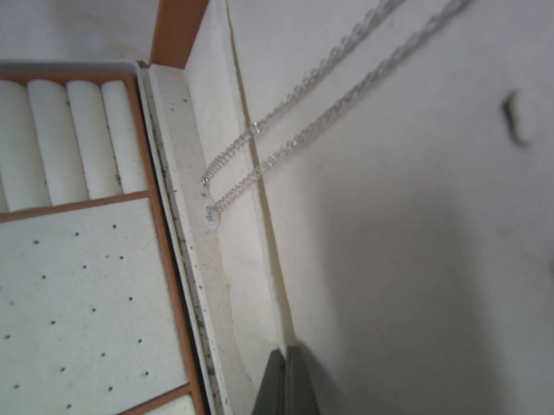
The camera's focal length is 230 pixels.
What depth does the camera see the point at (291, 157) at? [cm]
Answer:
8.1 cm
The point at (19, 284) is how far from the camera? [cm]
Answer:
9.8 cm
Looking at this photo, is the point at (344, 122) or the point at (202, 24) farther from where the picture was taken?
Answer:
the point at (202, 24)
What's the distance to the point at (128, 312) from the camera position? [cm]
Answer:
10.9 cm
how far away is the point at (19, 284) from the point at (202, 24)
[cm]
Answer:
14.1 cm
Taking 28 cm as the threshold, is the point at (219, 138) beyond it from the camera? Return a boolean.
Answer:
false
